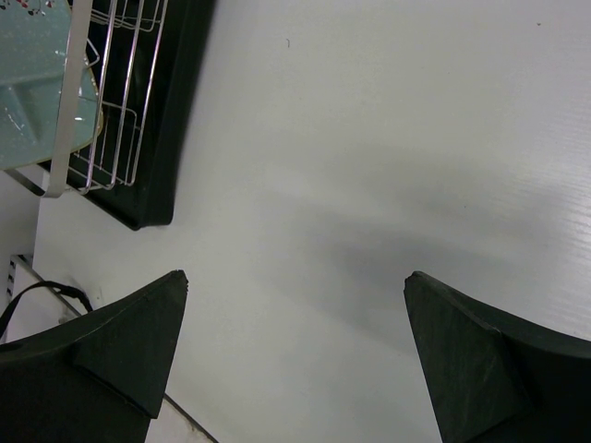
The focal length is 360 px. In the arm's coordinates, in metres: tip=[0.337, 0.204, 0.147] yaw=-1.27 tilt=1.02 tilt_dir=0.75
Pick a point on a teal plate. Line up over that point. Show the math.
Teal plate: pixel (33, 28)
Going straight down, the gripper lands at: (413, 256)
Gap right in the picture ≈ -0.282 m
Gap up in the picture ≈ 0.199 m
Picture right, in the arm's axes = (cos(yaw), sin(yaw)) = (cos(-1.27), sin(-1.27)) = (0.296, -0.955)
Picture up, in the arm's axes = (-sin(yaw), cos(yaw)) = (0.955, 0.296)
Move = gap right × picture right + gap up × picture up = -0.282 × (0.296, -0.955) + 0.199 × (0.955, 0.296) = (0.107, 0.328) m
Target = tip + move = (0.337, 0.204) + (0.107, 0.328) = (0.444, 0.532) m
Distance to move = √(0.107² + 0.328²) = 0.345 m
Lined up to begin with (within 0.02 m)? 0.345 ≥ 0.02, so no
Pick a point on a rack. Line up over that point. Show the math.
Rack: pixel (105, 165)
Going straight down, the gripper lands at: (413, 256)
Gap right in the picture ≈ -0.330 m
Gap up in the picture ≈ 0.097 m
Picture right, in the arm's axes = (cos(yaw), sin(yaw)) = (cos(-1.27), sin(-1.27)) = (0.296, -0.955)
Picture up, in the arm's axes = (-sin(yaw), cos(yaw)) = (0.955, 0.296)
Move = gap right × picture right + gap up × picture up = -0.330 × (0.296, -0.955) + 0.097 × (0.955, 0.296) = (-0.005, 0.344) m
Target = tip + move = (0.337, 0.204) + (-0.005, 0.344) = (0.332, 0.548) m
Distance to move = √((-0.005)² + 0.344²) = 0.344 m
Lined up to begin with (within 0.02 m)? 0.344 ≥ 0.02, so no
